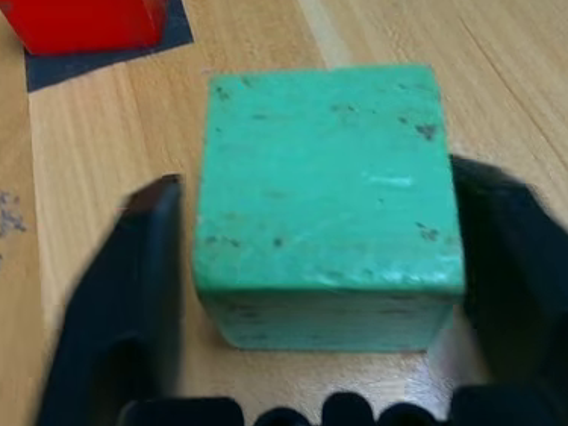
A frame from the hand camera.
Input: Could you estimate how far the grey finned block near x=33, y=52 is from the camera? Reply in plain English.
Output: I don't see the grey finned block anywhere in the frame.
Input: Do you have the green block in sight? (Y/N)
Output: Y
